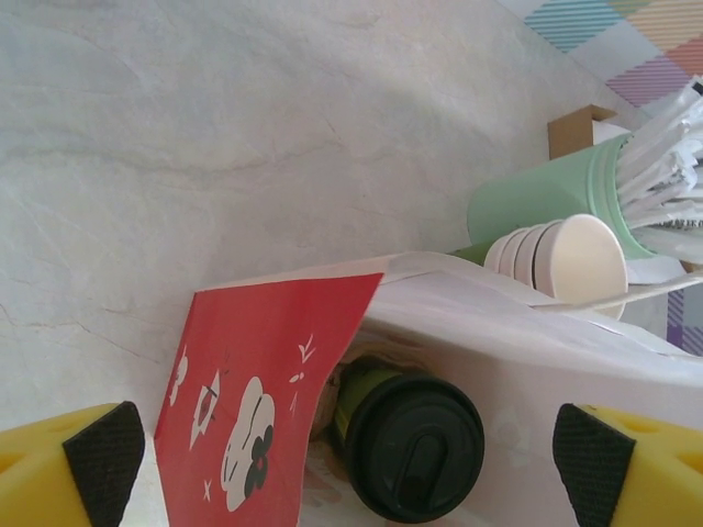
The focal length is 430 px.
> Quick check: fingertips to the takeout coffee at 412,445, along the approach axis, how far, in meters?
approximately 0.109 m
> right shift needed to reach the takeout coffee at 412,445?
yes
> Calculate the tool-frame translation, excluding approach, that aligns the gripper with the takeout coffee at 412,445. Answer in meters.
right: 0.038 m; down: 0.130 m
